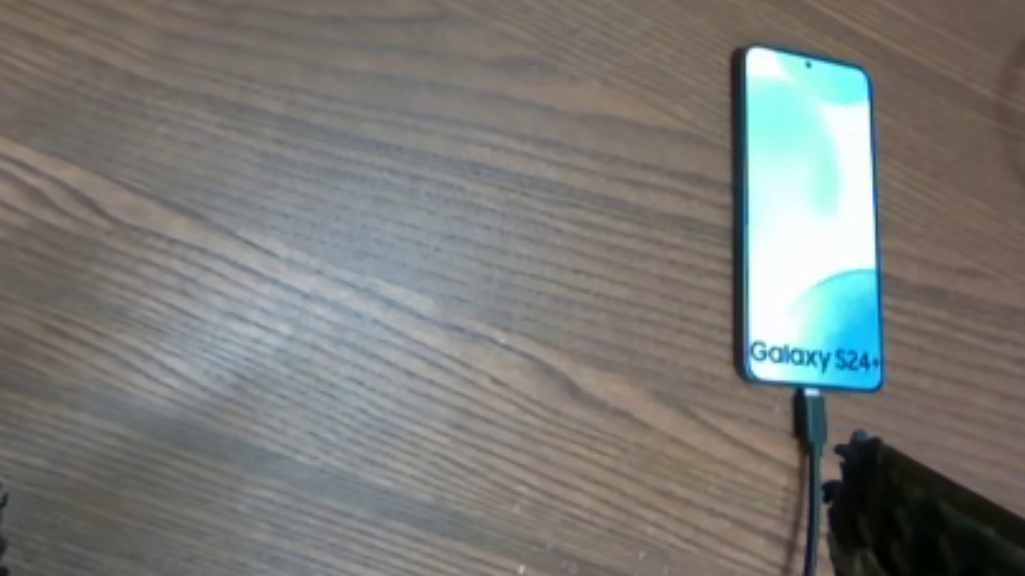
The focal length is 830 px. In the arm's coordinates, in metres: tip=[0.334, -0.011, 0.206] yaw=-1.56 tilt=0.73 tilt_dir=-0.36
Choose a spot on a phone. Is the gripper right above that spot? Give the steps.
Phone: at (805, 107)
Where the gripper would land: (204, 412)
Offset right in the image ≈ 0.272 m
Offset up in the image ≈ 0.138 m
Image right, in the arm's axes = (cos(yaw), sin(yaw)) = (cos(-1.56), sin(-1.56)) = (0.011, -1.000)
Image up, in the arm's axes = (-sin(yaw), cos(yaw)) = (1.000, 0.011)
Move = offset right × image right + offset up × image up = 0.272 × (0.011, -1.000) + 0.138 × (1.000, 0.011) = (0.141, -0.270) m
Target = tip + move = (0.334, -0.011) + (0.141, -0.270) = (0.475, -0.281) m
Length of the move = √(0.141² + (-0.270)²) = 0.305 m
Lined up (within 0.02 m)? 0.305 ≥ 0.02, so no
